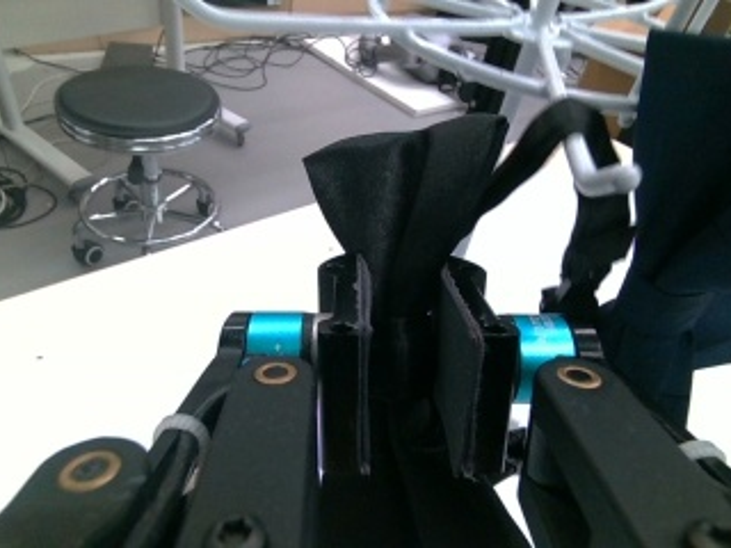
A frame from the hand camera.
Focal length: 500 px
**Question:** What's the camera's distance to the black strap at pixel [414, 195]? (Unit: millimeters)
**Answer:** 94 millimeters.

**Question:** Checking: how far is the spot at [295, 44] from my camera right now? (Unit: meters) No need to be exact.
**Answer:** 2.59 meters.

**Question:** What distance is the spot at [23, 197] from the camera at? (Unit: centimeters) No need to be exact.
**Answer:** 131 centimeters.

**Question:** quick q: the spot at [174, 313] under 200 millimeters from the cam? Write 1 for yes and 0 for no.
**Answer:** 0

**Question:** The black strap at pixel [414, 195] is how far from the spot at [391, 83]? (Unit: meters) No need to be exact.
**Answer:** 2.34 meters.

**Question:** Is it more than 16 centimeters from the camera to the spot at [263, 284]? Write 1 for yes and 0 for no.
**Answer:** 1

